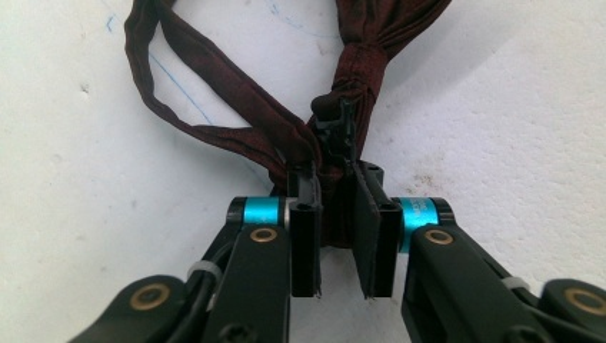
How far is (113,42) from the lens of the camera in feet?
0.467

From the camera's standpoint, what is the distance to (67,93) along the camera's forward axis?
14.0 cm

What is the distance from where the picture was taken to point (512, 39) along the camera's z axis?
0.119 m

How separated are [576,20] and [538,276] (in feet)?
0.319

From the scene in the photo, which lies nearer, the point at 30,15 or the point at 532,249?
the point at 532,249

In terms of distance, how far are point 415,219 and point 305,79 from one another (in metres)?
0.076

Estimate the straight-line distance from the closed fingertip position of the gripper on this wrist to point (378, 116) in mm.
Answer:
35

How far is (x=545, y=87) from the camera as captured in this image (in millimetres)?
114

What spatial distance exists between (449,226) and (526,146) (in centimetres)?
6.2

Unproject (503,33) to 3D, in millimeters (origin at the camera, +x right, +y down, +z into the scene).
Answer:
(78, -54, 120)

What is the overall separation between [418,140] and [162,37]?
0.120 meters

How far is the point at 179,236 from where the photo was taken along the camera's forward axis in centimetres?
12.0

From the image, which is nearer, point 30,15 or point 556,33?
point 556,33

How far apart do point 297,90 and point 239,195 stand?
0.048 metres

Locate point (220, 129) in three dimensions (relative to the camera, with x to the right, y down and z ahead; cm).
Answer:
(-3.0, -1.6, 11.5)

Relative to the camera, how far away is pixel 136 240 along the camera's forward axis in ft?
0.399

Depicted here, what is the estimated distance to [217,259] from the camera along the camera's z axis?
7.0 cm

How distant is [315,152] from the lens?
0.316 feet

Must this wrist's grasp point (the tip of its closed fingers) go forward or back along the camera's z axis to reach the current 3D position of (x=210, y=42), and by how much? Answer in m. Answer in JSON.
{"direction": "forward", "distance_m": 0.019}

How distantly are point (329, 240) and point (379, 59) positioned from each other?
0.198ft

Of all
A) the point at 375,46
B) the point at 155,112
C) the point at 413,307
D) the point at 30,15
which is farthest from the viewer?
the point at 30,15

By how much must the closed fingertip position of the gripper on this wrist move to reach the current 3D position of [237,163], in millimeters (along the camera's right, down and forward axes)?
(-35, -11, 7)

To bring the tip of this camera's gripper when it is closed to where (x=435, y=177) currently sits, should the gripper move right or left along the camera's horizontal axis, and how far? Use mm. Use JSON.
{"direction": "right", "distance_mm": 38}

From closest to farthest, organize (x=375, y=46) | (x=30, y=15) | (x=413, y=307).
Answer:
(x=413, y=307) < (x=375, y=46) < (x=30, y=15)

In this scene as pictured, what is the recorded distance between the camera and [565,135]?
0.360ft

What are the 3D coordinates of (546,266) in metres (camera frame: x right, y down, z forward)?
(0.081, 0.032, 0.102)
